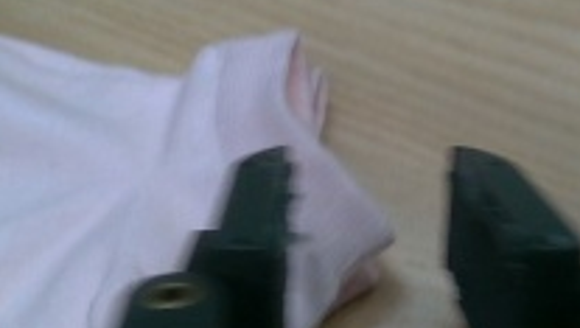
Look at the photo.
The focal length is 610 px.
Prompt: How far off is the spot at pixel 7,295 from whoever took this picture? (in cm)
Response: Looks like 11.8 centimetres.

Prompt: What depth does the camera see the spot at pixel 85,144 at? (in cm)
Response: Approximately 14.7 centimetres.

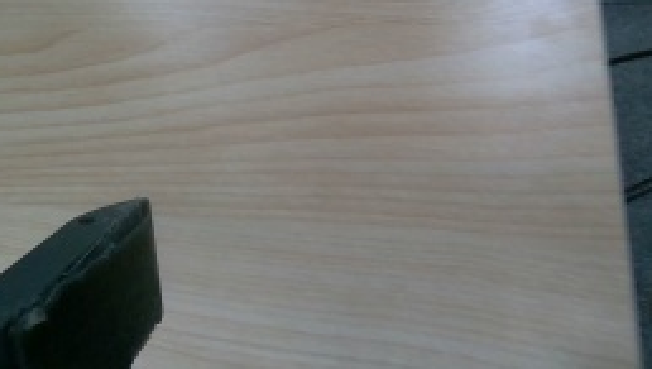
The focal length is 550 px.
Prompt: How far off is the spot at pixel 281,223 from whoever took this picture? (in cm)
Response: Looks like 14.7 centimetres.

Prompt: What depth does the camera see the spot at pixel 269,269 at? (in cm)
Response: Approximately 13.9 centimetres.

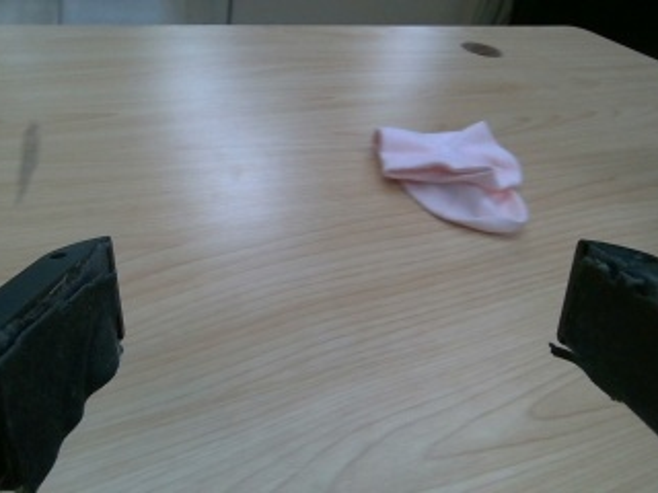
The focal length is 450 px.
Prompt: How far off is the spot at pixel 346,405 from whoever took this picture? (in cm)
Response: Looks like 17.4 centimetres.

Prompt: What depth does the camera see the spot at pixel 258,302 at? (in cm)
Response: Approximately 20.3 centimetres.

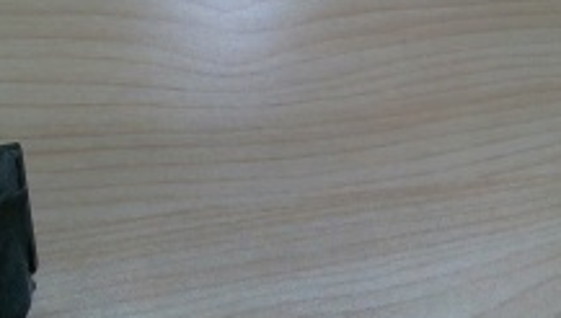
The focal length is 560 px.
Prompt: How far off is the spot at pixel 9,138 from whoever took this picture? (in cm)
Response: Looks like 13.1 centimetres.

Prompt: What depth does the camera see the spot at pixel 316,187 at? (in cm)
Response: Approximately 14.3 centimetres.

